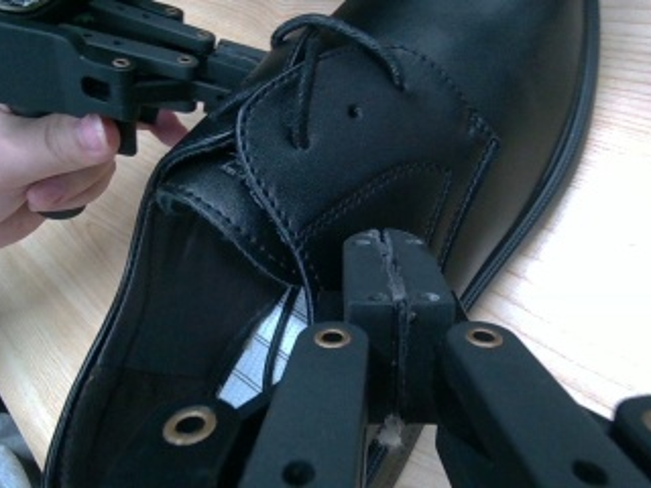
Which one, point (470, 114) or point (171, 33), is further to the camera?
point (171, 33)

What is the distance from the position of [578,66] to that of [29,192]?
230mm

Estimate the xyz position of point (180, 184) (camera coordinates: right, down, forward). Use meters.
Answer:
(-0.039, -0.016, 0.121)

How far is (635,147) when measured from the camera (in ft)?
0.502

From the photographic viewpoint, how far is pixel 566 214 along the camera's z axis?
0.520ft

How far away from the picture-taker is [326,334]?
0.074 m

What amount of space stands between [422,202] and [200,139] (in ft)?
0.210

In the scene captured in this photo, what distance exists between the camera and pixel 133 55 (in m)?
0.157

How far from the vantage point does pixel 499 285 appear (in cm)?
16.3

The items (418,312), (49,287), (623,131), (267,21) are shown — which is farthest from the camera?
(49,287)

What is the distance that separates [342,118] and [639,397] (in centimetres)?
8.5

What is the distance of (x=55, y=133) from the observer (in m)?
0.170

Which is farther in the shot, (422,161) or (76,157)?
(76,157)

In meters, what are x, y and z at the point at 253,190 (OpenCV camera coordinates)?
(-0.017, -0.013, 0.109)

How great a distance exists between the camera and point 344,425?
54 millimetres

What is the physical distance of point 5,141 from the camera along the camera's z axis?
17.3 cm

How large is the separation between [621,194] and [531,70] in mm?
54
